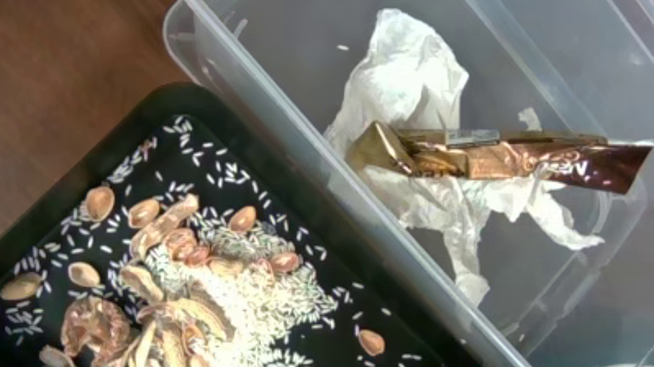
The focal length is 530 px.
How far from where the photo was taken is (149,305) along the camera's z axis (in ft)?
0.995

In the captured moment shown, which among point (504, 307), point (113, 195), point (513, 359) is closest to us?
point (513, 359)

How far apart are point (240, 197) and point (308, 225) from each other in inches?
1.83

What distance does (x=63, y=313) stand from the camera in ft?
0.965

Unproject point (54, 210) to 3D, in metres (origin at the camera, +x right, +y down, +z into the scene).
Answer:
(-0.150, 0.015, 0.287)

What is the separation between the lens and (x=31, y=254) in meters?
0.292

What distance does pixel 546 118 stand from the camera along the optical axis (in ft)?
1.264

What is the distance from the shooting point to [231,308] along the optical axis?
318 millimetres

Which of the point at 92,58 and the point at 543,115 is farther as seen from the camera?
the point at 543,115

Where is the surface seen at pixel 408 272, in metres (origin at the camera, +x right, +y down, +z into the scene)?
(0.045, 0.049, 0.292)

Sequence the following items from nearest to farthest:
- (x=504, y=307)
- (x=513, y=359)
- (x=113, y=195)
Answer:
(x=513, y=359) → (x=113, y=195) → (x=504, y=307)

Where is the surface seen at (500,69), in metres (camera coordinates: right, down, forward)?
(0.120, -0.079, 0.378)

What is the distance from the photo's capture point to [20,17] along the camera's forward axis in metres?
0.303

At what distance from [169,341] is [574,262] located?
286 millimetres

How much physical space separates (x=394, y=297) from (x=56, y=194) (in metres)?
0.210

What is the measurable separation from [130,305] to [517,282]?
0.258m

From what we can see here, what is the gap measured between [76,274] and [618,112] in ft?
1.151

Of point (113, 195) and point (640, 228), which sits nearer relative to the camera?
point (113, 195)

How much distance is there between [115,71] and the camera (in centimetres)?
31.5

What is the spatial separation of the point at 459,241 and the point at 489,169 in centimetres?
4.5

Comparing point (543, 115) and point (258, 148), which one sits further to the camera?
point (543, 115)

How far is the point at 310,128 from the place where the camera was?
23.6cm

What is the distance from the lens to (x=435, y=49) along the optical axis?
341mm
